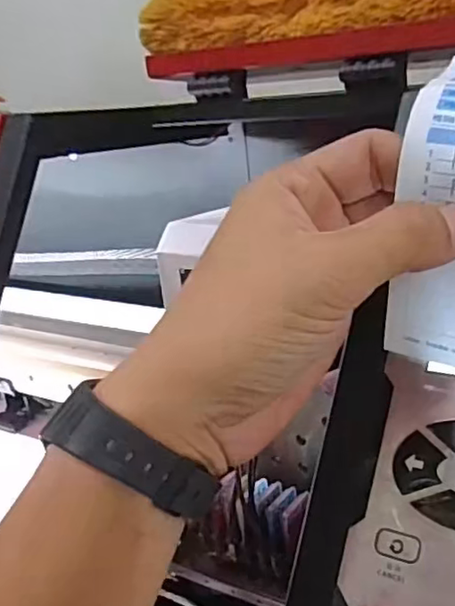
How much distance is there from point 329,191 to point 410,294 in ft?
0.164

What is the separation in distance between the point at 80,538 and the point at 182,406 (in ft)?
0.164

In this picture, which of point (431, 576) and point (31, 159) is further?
point (31, 159)

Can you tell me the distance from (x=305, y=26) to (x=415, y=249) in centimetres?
30.9

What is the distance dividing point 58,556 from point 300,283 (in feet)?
0.357

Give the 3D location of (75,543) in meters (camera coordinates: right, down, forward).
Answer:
(-0.046, 0.074, 0.177)

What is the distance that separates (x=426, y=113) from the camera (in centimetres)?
20.6

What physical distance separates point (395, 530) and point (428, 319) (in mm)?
84

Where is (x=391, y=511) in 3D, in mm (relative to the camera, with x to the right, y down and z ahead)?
(65, 84, 221)

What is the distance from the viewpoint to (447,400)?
0.733ft

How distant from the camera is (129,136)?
1.643 feet

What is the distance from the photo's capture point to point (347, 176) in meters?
0.214

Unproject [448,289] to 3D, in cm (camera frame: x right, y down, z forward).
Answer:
(8.2, -0.4, 21.4)

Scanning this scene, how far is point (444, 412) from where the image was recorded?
0.730 feet

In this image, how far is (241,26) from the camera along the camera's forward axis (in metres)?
0.473

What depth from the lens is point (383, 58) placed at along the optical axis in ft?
1.272

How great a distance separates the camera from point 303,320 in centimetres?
17.7

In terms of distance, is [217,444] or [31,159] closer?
[217,444]

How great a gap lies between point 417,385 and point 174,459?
0.106m

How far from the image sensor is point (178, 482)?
0.190 metres
